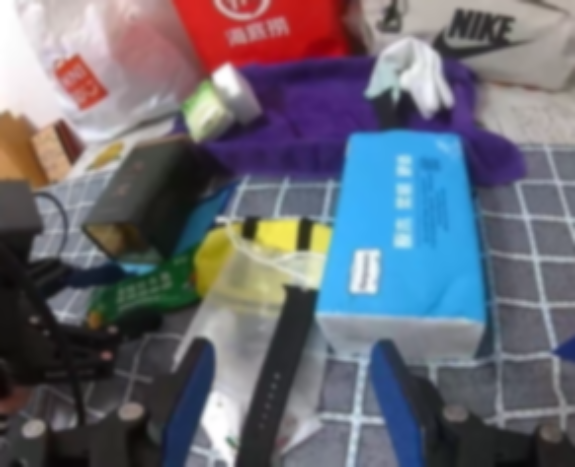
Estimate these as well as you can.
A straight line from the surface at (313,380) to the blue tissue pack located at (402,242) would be 96 mm long.
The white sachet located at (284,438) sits 174 mm from the camera.
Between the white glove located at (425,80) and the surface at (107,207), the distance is 331 mm.
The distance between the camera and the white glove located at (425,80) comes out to 305 mm.
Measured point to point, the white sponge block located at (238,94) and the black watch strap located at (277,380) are 318 mm apart.
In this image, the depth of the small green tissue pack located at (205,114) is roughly 351 mm.
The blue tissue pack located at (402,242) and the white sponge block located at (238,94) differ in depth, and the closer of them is the blue tissue pack.
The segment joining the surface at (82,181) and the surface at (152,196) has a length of 235 mm.
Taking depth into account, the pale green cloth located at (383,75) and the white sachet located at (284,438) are 352 mm apart.
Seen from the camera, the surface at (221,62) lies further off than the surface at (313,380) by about 297 mm.
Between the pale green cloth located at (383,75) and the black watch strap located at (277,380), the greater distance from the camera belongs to the pale green cloth.
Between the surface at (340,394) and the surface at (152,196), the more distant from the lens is the surface at (152,196).
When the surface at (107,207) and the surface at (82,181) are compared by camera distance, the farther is the surface at (82,181).
